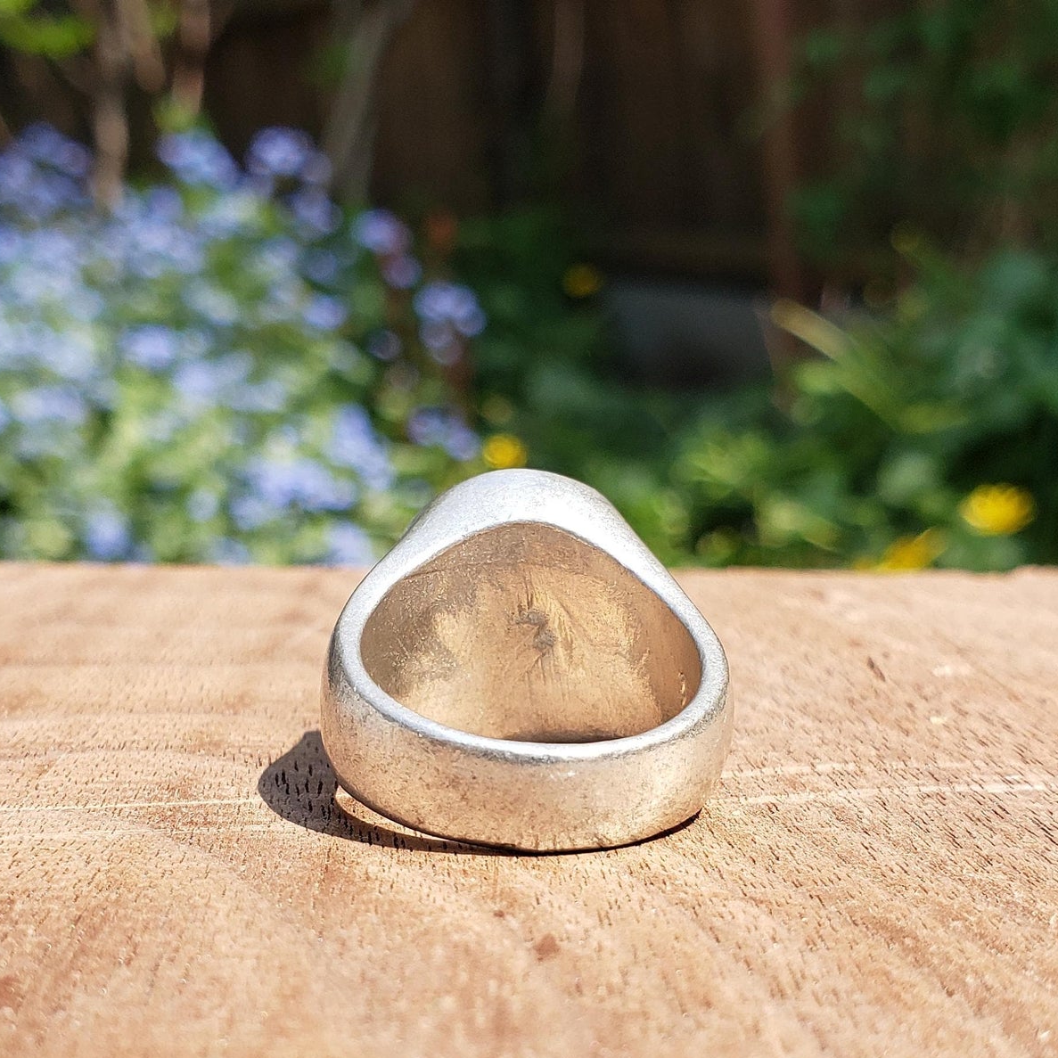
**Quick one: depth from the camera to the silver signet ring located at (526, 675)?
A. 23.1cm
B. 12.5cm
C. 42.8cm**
B

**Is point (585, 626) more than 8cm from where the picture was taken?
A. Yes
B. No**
A

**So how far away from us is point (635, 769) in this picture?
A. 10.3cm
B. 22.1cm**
A

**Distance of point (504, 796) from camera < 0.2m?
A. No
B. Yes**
B

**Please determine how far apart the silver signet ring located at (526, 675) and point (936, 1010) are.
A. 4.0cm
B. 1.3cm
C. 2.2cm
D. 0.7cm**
A

